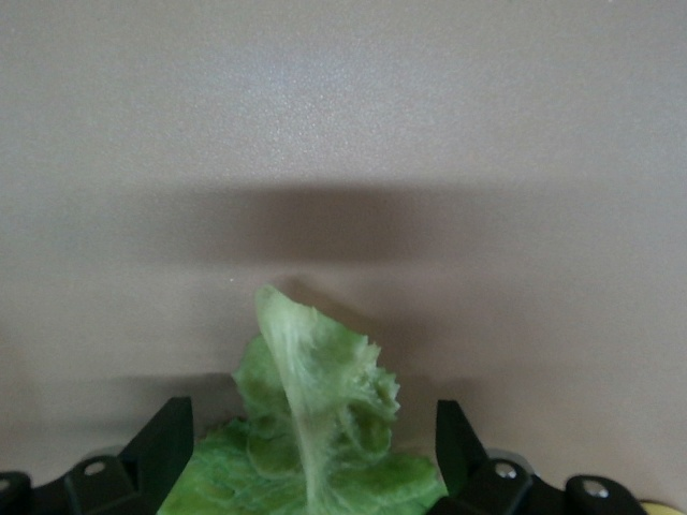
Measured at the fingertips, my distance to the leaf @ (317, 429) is 0.7 inches.
